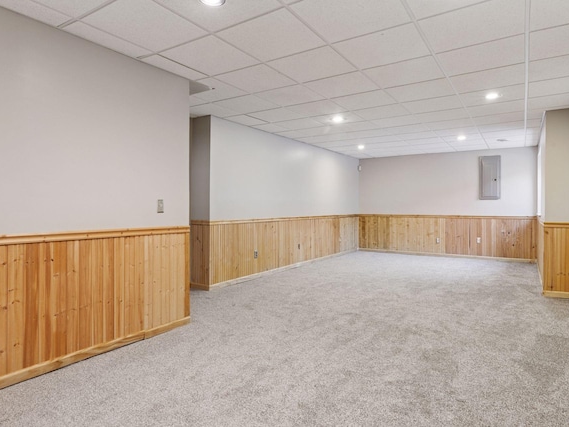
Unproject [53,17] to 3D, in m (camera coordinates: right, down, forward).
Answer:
(-1.58, -1.34, 2.51)

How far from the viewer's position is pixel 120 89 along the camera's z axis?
310cm

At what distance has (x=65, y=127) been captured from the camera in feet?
8.96

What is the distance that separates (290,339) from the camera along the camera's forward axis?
3.27 m

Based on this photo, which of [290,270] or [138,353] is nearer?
[138,353]

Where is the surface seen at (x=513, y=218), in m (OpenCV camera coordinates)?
(4.87, 0.11, 8.04)

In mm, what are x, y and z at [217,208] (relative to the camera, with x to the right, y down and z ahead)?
(-971, -72, 5366)

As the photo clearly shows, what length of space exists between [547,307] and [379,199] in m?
5.54

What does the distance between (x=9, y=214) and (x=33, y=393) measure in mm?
1159

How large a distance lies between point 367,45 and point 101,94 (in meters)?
2.16

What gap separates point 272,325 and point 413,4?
2.89m

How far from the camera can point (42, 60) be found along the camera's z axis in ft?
8.52

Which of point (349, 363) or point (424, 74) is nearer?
point (349, 363)

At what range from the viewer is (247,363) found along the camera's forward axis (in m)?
2.78

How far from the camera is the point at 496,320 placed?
12.6ft

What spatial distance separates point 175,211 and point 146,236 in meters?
0.41

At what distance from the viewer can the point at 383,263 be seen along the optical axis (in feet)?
24.9

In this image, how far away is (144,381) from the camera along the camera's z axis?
8.15 feet

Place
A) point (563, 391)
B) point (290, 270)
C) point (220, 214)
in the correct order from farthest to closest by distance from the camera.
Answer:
point (290, 270) → point (220, 214) → point (563, 391)

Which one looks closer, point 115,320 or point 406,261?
point 115,320

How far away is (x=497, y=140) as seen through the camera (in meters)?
7.09

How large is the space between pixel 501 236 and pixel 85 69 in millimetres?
8306

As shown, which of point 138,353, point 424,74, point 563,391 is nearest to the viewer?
point 563,391
